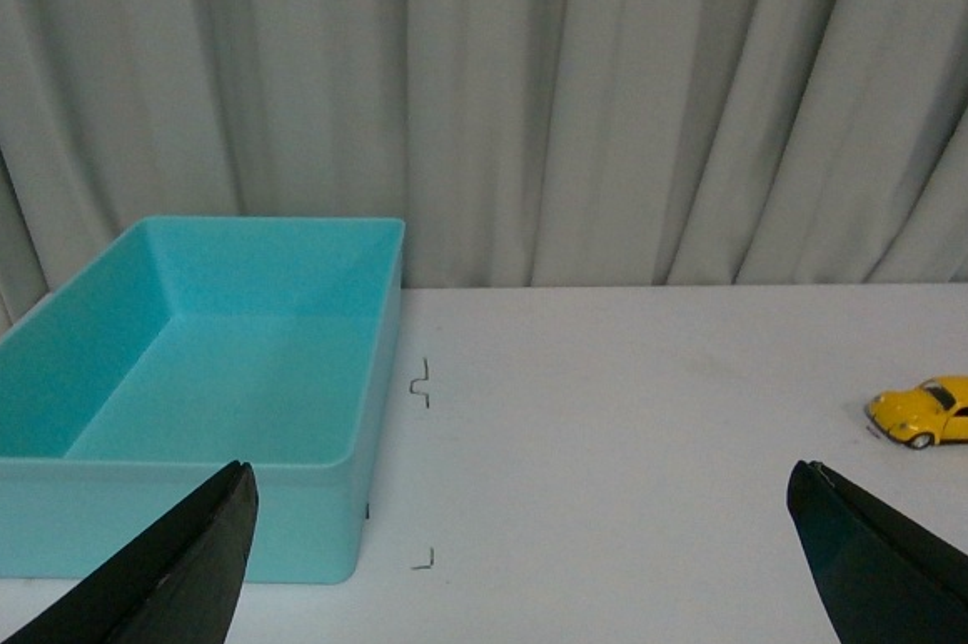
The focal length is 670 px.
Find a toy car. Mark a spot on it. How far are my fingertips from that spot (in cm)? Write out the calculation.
Where the fingertips would meet: pixel (511, 467), depth ≈ 10.2 cm
Toy car: pixel (933, 411), depth ≈ 46.3 cm
Ahead = object depth - fingertip depth = 46.3 - 10.2 = 36.1 cm
Right of the fingertips ≈ 32.8 cm
Down from the fingertips ≈ 3.8 cm
Total distance = √(ahead² + right² + down²) = √(36.1² + 32.8² + 3.8²) = 48.9 cm
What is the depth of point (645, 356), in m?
0.594
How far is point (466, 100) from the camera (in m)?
0.553
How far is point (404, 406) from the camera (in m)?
0.518
